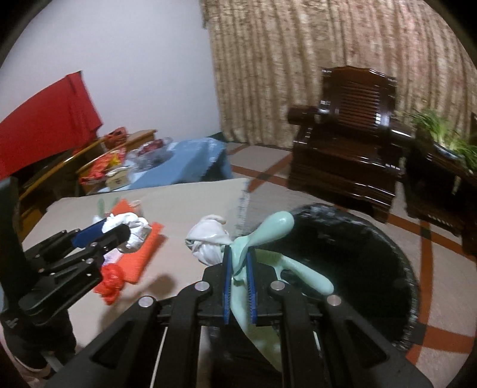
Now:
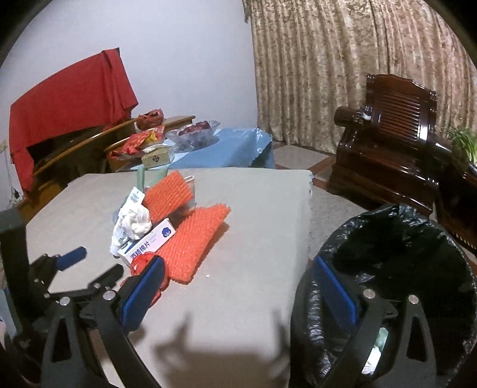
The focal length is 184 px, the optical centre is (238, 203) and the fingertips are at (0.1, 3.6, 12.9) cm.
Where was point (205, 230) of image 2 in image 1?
[145, 244]
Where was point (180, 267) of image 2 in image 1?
[131, 273]
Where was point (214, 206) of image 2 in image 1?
[151, 225]
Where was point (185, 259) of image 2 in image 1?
[134, 267]
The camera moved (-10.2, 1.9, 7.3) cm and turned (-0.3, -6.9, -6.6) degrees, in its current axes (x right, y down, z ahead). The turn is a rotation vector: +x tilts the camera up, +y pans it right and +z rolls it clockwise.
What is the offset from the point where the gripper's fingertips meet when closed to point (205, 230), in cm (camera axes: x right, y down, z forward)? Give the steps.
Match in image 1: (145, 244)
Lens distortion: too large to triangulate
Estimated depth ≈ 27.8 cm
Right of the camera = (x − centre x) × depth / focal length = (205 − 238) × 27.8 / 184 = -5.0 cm
Down from the camera = (y − centre y) × depth / focal length = (230 − 203) × 27.8 / 184 = 4.1 cm
Offset = (right, down, depth) − fingertips = (-5.0, 4.1, 27.8) − (0.1, 3.6, 12.9) = (-5.1, 0.5, 14.9) cm
Between the fingers? no
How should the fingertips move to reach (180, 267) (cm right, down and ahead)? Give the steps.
Match in image 1: (131, 273)
Lens distortion: too large to triangulate
Estimated depth ≈ 24.2 cm
Right of the camera ≈ -8.3 cm
Down from the camera ≈ 9.1 cm
Offset = (right, down, depth) − fingertips = (-8.3, 9.1, 24.2) − (0.1, 3.6, 12.9) = (-8.4, 5.5, 11.3) cm
Between the fingers? no
